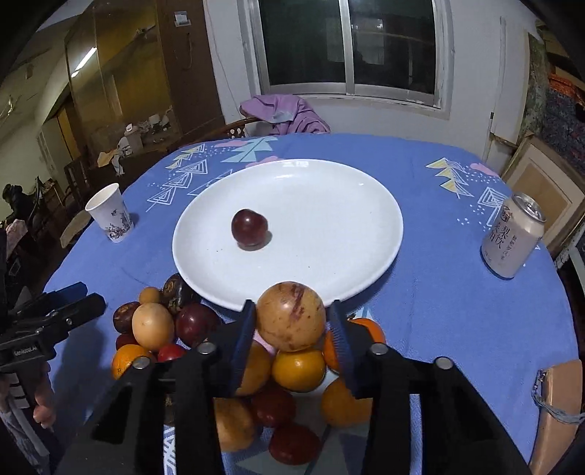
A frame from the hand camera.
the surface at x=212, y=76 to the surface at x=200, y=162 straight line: 1068 mm
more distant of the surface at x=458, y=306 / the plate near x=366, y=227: the plate near x=366, y=227
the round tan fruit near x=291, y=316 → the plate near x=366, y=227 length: 175 mm
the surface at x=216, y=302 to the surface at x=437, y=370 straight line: 153 mm
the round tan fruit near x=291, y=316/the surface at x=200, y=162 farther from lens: the surface at x=200, y=162
